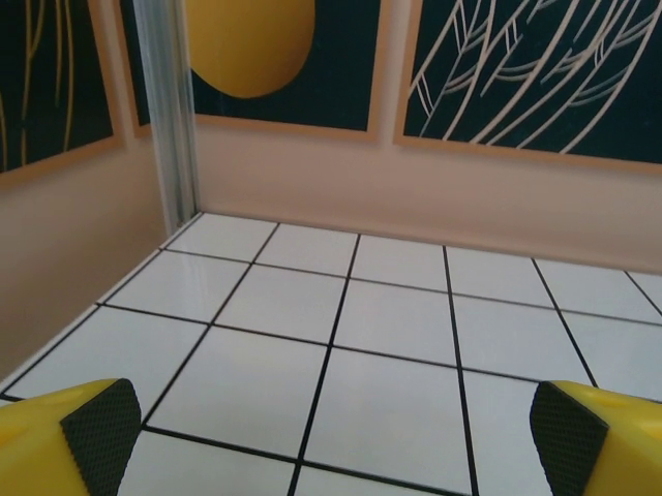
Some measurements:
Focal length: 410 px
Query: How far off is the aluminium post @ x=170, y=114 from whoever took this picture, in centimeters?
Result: 47.3
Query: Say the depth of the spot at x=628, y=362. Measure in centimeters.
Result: 32.5
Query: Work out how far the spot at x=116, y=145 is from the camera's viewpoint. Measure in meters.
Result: 0.422
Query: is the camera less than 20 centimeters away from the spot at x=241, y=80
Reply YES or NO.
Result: NO
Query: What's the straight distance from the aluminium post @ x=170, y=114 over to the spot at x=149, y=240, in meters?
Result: 0.149
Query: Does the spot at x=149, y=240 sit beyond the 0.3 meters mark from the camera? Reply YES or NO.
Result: YES
